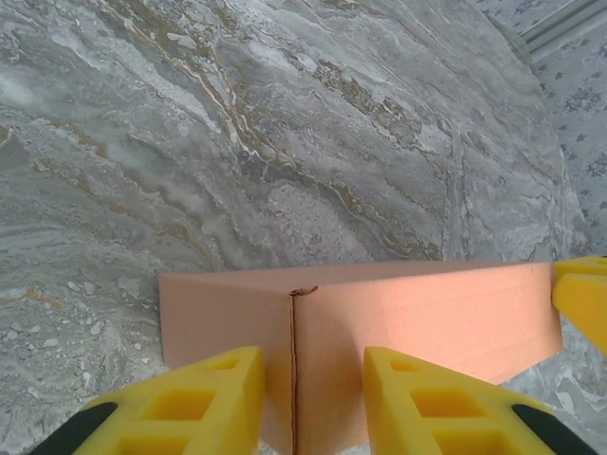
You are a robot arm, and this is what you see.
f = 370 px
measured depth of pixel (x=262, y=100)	0.237 meters.
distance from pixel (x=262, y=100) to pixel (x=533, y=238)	0.355 meters.
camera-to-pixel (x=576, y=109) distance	0.611 meters.
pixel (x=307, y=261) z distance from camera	0.225 meters.
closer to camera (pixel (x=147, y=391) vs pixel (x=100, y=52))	Pixel (x=147, y=391).
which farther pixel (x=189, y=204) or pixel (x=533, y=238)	Pixel (x=533, y=238).
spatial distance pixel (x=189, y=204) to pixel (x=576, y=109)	0.684 meters.
